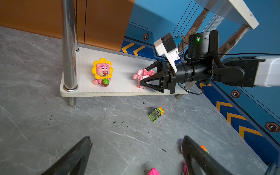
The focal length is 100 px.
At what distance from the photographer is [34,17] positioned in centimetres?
39.6

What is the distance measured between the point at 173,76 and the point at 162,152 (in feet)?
0.694

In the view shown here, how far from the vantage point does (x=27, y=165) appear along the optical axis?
0.581 ft

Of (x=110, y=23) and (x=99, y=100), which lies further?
(x=110, y=23)

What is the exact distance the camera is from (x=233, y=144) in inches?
17.56

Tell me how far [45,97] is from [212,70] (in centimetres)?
45.9

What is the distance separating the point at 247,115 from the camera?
1.822 feet

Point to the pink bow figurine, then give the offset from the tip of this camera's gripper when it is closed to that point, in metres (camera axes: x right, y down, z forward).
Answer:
(144, 73), offset (0.026, -0.088, 0.226)

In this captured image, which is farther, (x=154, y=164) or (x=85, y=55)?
(x=85, y=55)

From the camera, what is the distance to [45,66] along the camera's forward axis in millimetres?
321

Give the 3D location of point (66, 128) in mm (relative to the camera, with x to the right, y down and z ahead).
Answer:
(-167, 96, 236)

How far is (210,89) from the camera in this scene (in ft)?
2.358

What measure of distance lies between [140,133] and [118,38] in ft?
1.595

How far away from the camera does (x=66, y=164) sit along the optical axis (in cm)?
6.3

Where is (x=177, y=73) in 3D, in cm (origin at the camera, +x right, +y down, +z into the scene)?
(12.0, -3.2, 28.5)

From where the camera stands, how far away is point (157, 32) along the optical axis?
62.3 centimetres

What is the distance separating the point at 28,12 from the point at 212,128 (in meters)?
0.905

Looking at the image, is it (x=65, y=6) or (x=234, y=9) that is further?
(x=234, y=9)
